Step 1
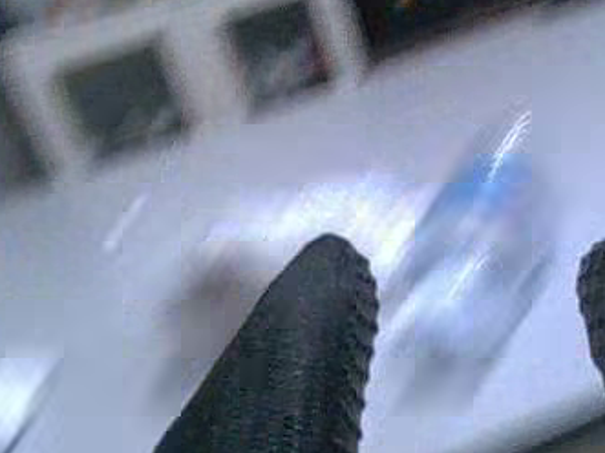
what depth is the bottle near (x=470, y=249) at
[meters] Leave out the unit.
0.277

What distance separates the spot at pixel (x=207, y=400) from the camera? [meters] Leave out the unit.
0.071

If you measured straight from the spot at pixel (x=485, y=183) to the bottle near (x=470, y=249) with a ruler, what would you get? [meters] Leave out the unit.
0.027

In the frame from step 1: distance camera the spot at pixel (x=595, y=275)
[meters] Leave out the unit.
0.096

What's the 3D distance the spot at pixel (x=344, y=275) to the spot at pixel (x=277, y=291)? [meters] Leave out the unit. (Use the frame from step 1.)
0.009

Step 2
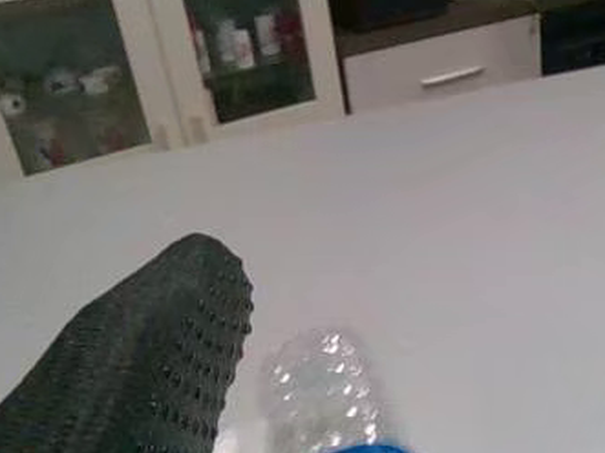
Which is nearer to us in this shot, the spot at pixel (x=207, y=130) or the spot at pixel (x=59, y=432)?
spot at pixel (x=59, y=432)

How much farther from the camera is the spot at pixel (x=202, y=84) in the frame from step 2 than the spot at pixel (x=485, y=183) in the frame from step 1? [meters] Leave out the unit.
1.042

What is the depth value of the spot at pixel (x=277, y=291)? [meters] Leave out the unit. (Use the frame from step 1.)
0.085

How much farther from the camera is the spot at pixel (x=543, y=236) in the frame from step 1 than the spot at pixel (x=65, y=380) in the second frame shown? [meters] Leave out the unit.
0.215

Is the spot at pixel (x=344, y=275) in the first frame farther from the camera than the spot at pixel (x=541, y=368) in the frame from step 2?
No

